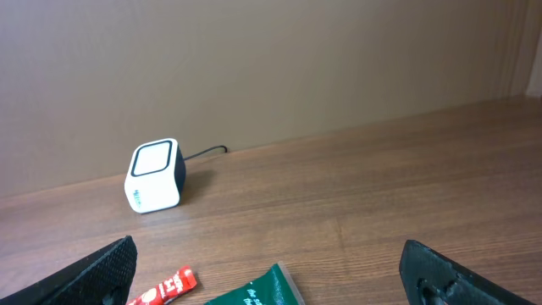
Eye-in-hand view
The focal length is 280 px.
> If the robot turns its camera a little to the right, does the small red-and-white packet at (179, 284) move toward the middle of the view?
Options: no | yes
no
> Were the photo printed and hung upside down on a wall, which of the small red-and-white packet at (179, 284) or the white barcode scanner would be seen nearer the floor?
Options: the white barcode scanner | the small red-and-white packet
the white barcode scanner
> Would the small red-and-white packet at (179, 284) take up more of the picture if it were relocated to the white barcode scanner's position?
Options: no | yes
no
